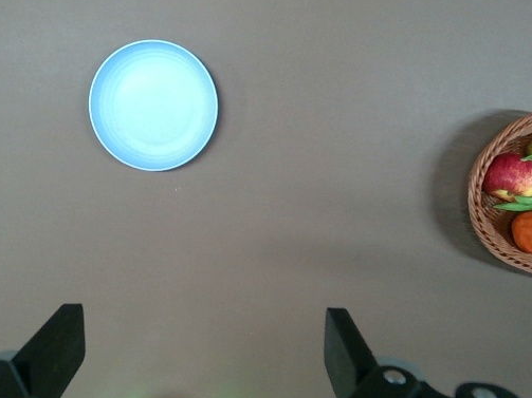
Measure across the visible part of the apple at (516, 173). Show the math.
Actual size ≈ 6.1 cm
Opposite edges: (506, 199), (522, 159)
Apparent size = √((522 − 506)² + (199 − 159)²) = 43 px
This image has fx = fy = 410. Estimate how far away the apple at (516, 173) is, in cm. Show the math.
Distance = focal length × actual size / apparent size = 410 × 6.1 / 43 = 58.2 cm
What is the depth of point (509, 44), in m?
0.626
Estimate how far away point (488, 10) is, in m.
0.620
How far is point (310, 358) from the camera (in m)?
0.709
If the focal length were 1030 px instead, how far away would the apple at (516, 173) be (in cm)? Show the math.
Distance = focal length × actual size / apparent size = 1030 × 6.1 / 43 = 146.1 cm
